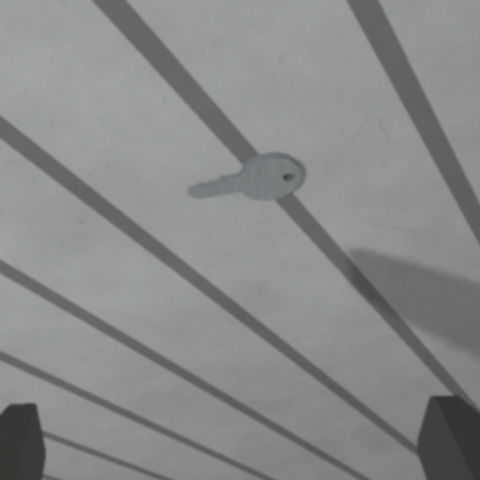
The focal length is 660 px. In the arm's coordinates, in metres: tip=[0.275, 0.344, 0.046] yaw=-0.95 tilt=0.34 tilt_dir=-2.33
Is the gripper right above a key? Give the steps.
Key: at (255, 180)
Spot straight below the gripper: (185, 85)
Offset right in the picture ≈ 0.024 m
Offset up in the picture ≈ -0.040 m
Picture right, in the arm's axes = (cos(yaw), sin(yaw)) = (cos(-0.95), sin(-0.95)) = (0.582, -0.813)
Picture up, in the arm's axes = (-sin(yaw), cos(yaw)) = (0.813, 0.582)
Move = offset right × picture right + offset up × picture up = 0.024 × (0.582, -0.813) + (-0.040) × (0.813, 0.582) = (-0.019, -0.043) m
New position = tip + move = (0.275, 0.344) + (-0.019, -0.043) = (0.256, 0.301) m
Length of the move = √((-0.019)² + (-0.043)²) = 0.047 m
Lined up (within 0.02 m)? 0.047 ≥ 0.02, so no
